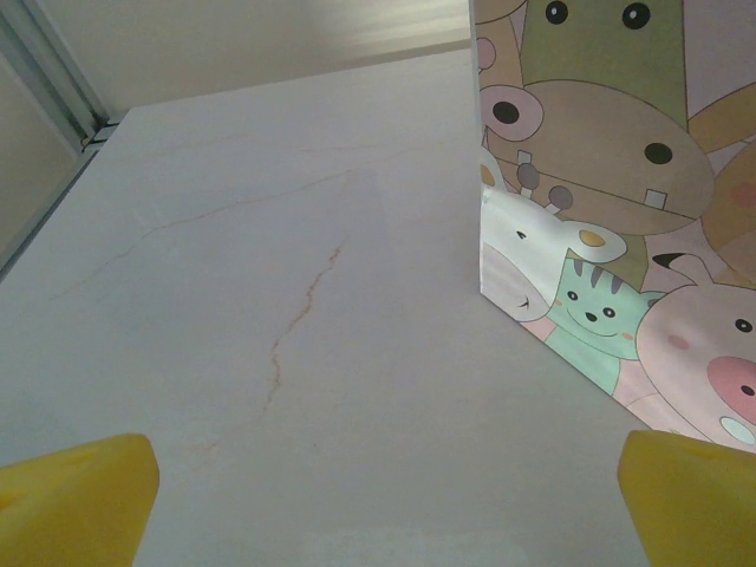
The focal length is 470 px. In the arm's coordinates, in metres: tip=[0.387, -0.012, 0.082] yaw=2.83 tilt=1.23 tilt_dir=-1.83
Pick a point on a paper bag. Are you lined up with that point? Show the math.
Paper bag: pixel (591, 177)
Where the gripper would land if lowered straight down: (418, 550)
Offset right in the picture ≈ 0.058 m
Offset up in the picture ≈ 0.067 m
Picture right, in the arm's axes = (cos(yaw), sin(yaw)) = (cos(2.83), sin(2.83)) = (-0.952, 0.307)
Picture up, in the arm's axes = (-sin(yaw), cos(yaw)) = (-0.307, -0.952)
Move = offset right * picture right + offset up * picture up = 0.058 * (-0.952, 0.307) + 0.067 * (-0.307, -0.952) = (-0.076, -0.046) m
New position = tip + move = (0.387, -0.012) + (-0.076, -0.046) = (0.311, -0.058) m
Distance to move = sqrt((-0.076)^2 + (-0.046)^2) = 0.089 m
Lined up (within 0.02 m)? 0.089 >= 0.02, so no
